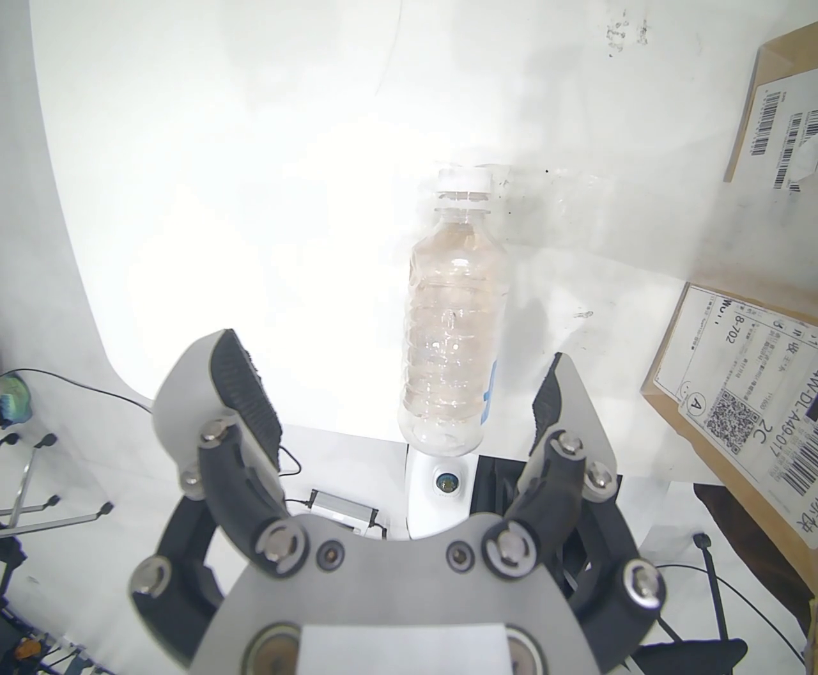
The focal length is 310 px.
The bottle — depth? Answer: 170 millimetres
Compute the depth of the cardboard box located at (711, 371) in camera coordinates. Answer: 174 millimetres
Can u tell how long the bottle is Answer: 177 millimetres
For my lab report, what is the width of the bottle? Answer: 58 millimetres
